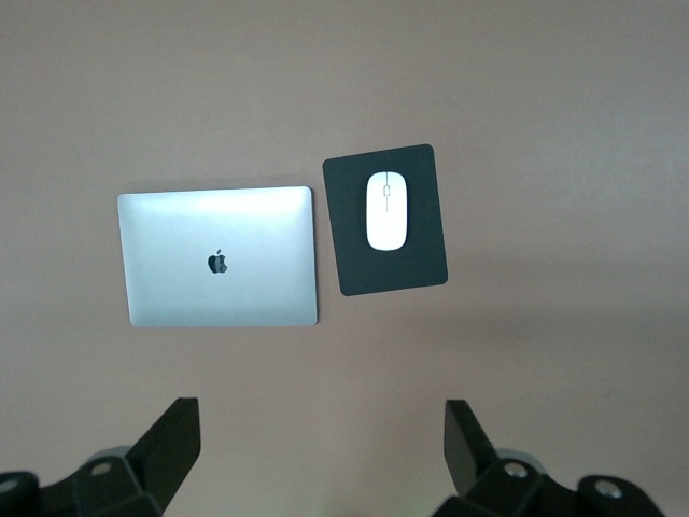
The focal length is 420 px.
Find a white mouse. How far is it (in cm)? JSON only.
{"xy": [385, 189], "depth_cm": 60.0}
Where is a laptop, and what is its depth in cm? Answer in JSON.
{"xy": [213, 257], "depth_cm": 64.2}
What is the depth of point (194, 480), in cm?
70.4
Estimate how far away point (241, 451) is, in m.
0.691
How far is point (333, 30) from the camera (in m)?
0.592
